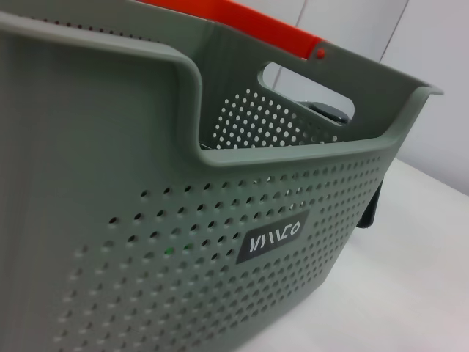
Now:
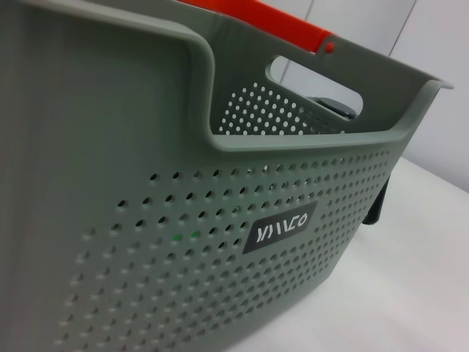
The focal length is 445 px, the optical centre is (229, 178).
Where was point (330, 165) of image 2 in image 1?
[322, 174]
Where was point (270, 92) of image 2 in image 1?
[263, 98]
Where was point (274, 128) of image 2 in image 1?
[267, 134]
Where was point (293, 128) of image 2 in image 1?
[286, 134]
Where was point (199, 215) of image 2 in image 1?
[191, 229]
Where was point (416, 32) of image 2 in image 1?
[408, 34]
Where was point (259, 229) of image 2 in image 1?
[252, 239]
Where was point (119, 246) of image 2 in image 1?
[112, 261]
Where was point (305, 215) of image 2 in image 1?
[297, 223]
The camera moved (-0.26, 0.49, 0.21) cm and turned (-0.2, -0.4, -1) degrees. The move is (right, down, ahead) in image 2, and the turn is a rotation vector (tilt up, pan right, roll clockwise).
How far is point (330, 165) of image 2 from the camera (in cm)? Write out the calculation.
Match in image 1: (322, 174)
Lens distortion: small
Without the rotation = (322, 174) rotated by (0.2, 0.4, 1) degrees = (325, 174)
Shift in y = 174 - 165 = 9 px, too small to triangulate
Depth: about 24.5 cm
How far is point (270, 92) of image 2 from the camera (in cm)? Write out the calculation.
Match in image 1: (263, 98)
Lens distortion: small
Without the rotation = (263, 98) rotated by (0.2, 0.4, 1) degrees = (268, 97)
Shift in y = 97 - 92 = 5 px, too small to triangulate
Depth: about 45.7 cm
